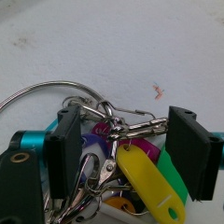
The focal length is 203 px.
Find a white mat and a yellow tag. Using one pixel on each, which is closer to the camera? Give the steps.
White mat: pixel (187, 52), depth: about 15.7 cm
Yellow tag: pixel (149, 184), depth: about 10.0 cm
Compare the depths: 10.0 < 15.7
Closer: yellow tag
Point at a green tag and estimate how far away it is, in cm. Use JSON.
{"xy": [173, 179], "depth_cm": 10.8}
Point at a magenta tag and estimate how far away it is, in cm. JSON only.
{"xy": [151, 150], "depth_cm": 12.0}
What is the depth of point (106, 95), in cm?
14.0
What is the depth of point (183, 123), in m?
0.082
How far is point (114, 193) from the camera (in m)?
0.107
